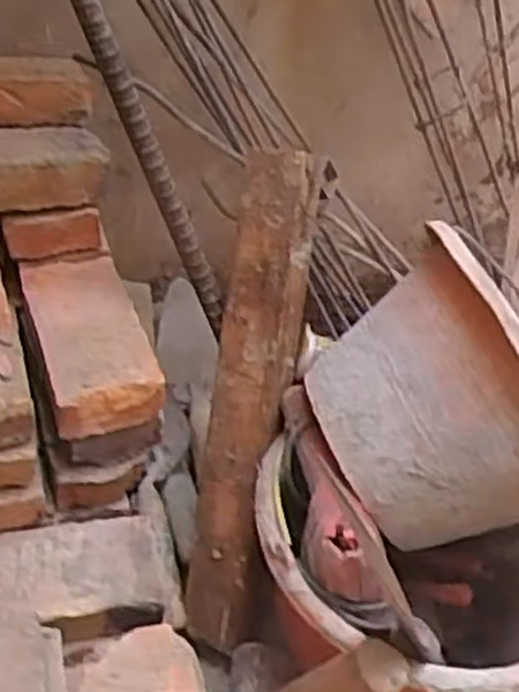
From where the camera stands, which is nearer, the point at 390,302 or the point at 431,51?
the point at 390,302

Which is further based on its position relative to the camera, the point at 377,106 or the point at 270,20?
the point at 377,106

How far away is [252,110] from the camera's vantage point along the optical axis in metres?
0.822

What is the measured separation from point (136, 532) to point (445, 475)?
28.3cm

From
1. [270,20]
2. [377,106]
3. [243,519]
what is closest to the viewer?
[243,519]

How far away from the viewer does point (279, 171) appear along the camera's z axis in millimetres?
712

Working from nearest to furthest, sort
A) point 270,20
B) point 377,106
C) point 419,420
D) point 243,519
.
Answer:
1. point 419,420
2. point 243,519
3. point 270,20
4. point 377,106

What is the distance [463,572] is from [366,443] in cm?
18.9

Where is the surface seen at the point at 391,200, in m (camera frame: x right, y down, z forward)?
(0.182, -0.202, 1.178)

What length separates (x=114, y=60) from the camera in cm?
64.4

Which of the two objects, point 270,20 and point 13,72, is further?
point 270,20

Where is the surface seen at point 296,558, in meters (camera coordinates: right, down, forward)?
(0.029, 0.167, 0.671)

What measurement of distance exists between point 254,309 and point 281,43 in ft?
1.361

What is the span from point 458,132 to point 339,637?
2.469 ft

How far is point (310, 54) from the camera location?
100.5cm

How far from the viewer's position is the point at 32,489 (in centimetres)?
69.2

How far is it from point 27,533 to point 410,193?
715 millimetres

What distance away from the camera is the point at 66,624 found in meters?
0.667

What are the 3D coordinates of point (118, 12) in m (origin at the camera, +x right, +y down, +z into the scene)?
(-0.135, -0.318, 0.791)

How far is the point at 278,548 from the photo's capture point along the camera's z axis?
646 mm

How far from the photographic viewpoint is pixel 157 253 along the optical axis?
1.082m

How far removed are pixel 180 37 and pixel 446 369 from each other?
403 millimetres

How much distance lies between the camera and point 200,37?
2.513 ft
